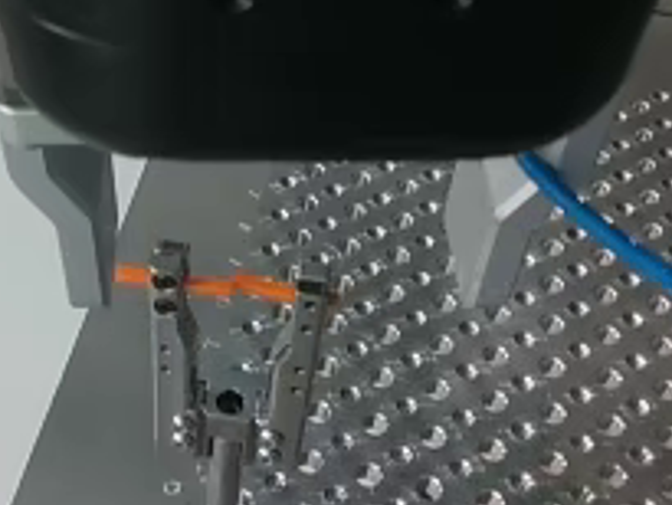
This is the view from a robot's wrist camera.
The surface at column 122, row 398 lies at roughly 347 mm from the camera.
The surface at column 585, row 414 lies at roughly 367 mm from the camera.
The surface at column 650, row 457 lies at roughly 362 mm from the camera.
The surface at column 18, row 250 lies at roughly 392 mm from the camera.
